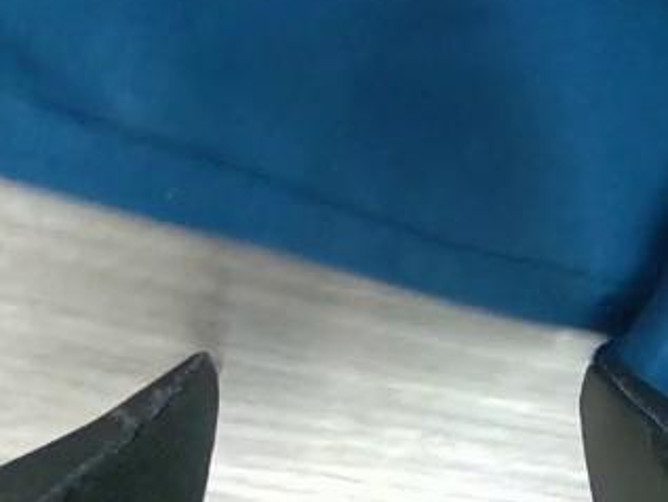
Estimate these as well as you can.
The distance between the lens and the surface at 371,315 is 0.15m.
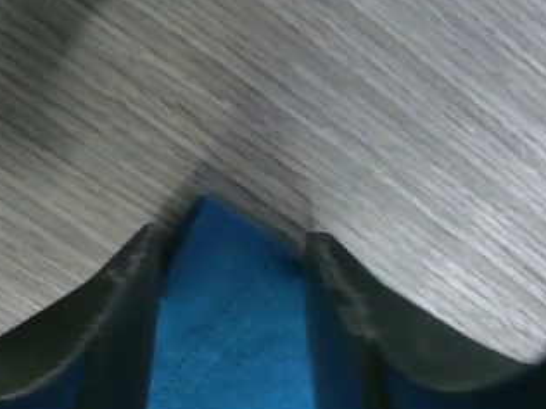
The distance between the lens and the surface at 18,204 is 0.15m.
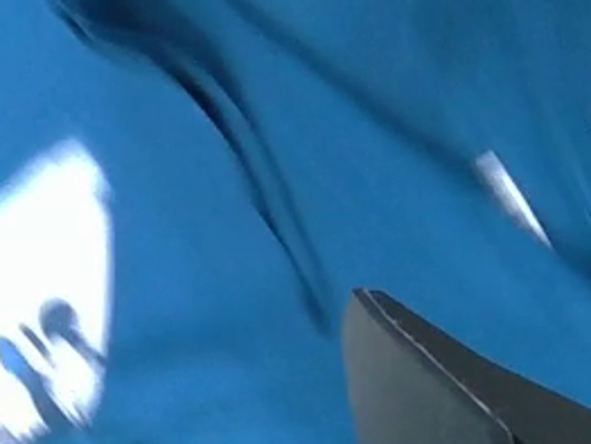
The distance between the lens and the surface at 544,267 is 0.26m.
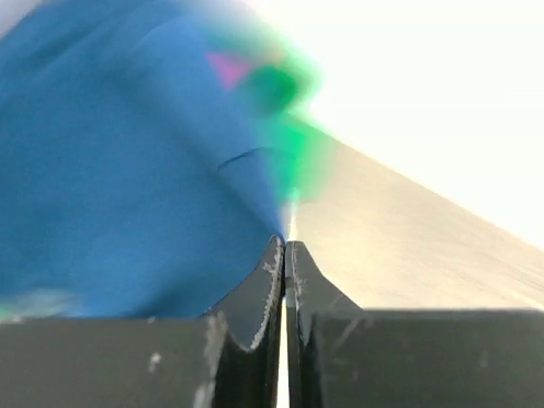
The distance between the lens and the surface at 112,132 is 0.41m.
